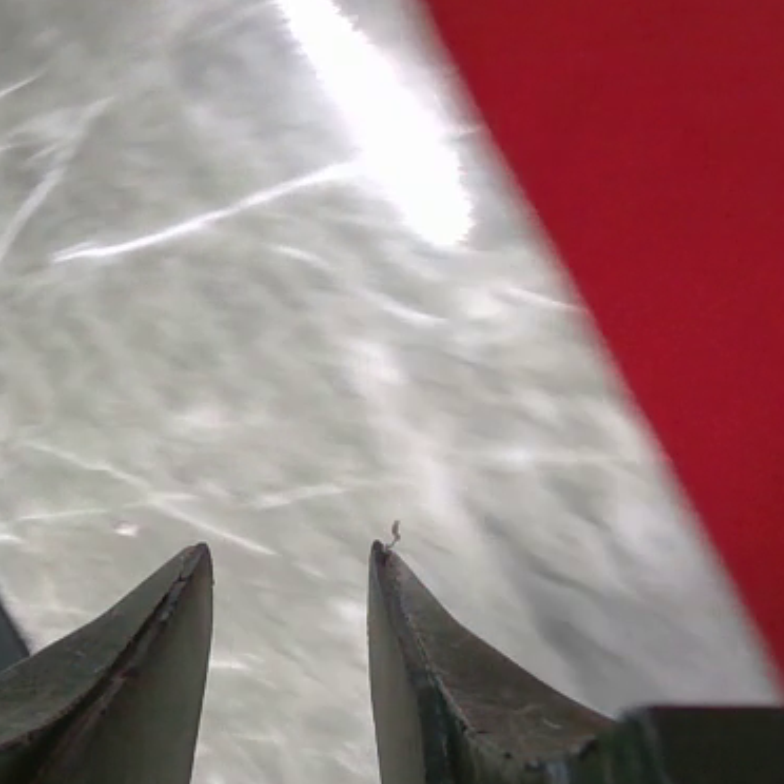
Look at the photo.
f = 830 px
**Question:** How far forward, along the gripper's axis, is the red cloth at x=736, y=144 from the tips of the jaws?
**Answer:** 62 millimeters.

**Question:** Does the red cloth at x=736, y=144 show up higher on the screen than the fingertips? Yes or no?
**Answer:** Yes.

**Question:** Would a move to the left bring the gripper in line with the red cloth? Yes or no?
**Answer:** No.

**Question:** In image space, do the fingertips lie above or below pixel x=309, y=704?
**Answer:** Above.

